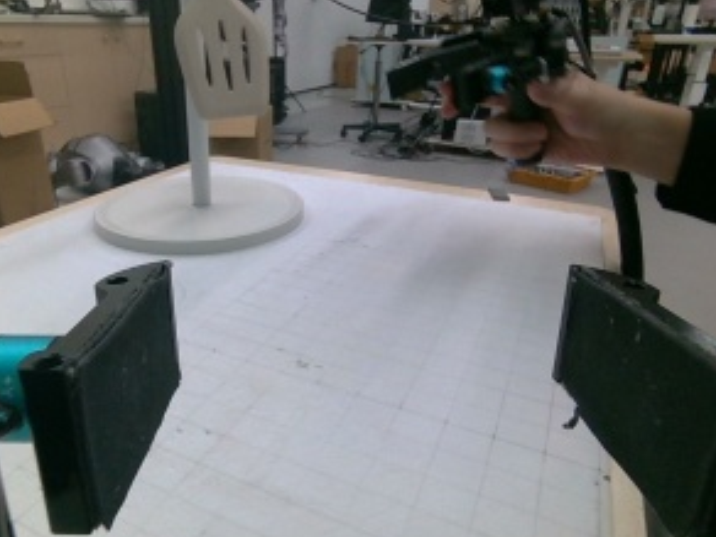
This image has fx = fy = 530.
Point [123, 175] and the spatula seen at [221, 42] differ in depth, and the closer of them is the spatula seen at [221, 42].
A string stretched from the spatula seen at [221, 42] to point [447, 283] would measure 28 cm.
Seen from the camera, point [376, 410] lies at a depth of 28 cm.
